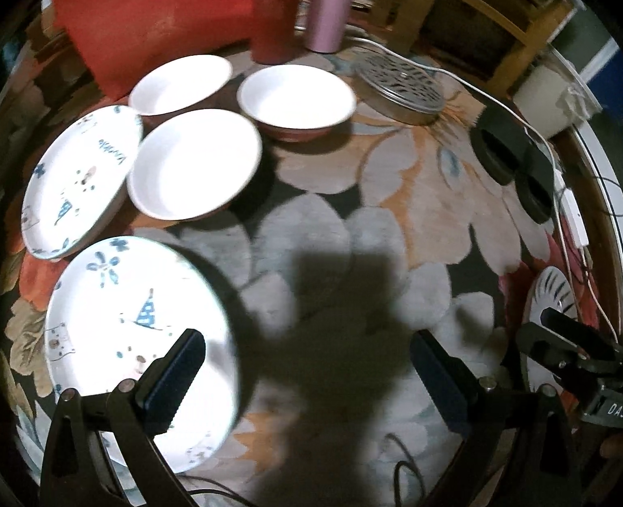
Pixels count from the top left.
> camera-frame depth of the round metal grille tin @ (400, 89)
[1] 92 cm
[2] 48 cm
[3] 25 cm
3
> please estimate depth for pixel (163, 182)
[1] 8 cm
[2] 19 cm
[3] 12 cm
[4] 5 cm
2
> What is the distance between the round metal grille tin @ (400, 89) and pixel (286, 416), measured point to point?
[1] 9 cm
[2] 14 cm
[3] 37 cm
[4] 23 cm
3
